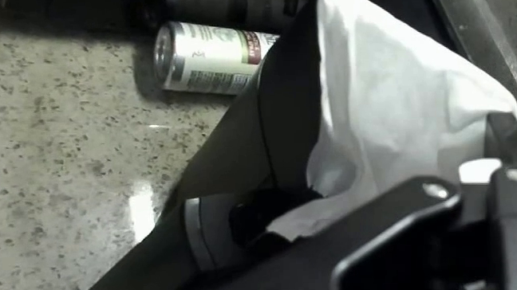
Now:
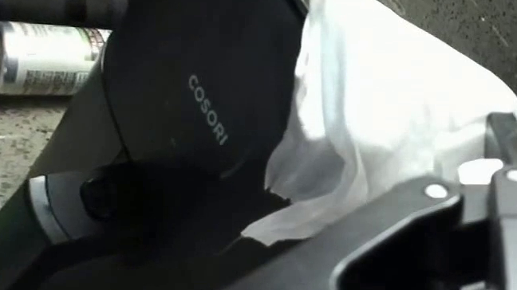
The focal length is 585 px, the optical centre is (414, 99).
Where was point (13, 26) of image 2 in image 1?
[183, 28]
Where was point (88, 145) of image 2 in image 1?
[239, 159]
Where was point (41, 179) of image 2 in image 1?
[195, 201]
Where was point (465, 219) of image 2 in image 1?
on the gripper
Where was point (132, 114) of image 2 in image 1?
[283, 139]
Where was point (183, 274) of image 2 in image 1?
out of view
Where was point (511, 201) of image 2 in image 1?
on the gripper
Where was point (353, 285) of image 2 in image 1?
on the gripper
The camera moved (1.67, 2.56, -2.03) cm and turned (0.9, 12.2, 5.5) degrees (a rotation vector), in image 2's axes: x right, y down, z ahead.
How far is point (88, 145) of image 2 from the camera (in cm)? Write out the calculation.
Same point in image 1: (239, 159)
Lens distortion: small
With the camera's turn undone = (239, 159) rotated by (-0.9, -12.2, -5.5) degrees = (99, 199)
Parallax in y = 199 − 145 = 54 px
Pixels from centre = 199 − 99 = 100 px
Depth = (focal length × move down − pixels from centre × move ahead) / parallax = (585 × 2.56 − 100 × (-2.03)) / 54 = (1497.6 − (-203)) / 54 = 1700.6 / 54 = 31.5 cm
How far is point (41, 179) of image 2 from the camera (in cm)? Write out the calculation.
Same point in image 1: (195, 201)
Lens distortion: small
With the camera's turn undone = (195, 201) rotated by (-0.9, -12.2, -5.5) degrees = (50, 252)
Parallax in y = 252 − 179 = 73 px
Pixels from centre = 252 − 99 = 153 px
Depth = (focal length × move down − pixels from centre × move ahead) / parallax = (585 × 2.56 − 153 × (-2.03)) / 73 = (1497.6 − (-310.59)) / 73 = 1808.19 / 73 = 24.8 cm
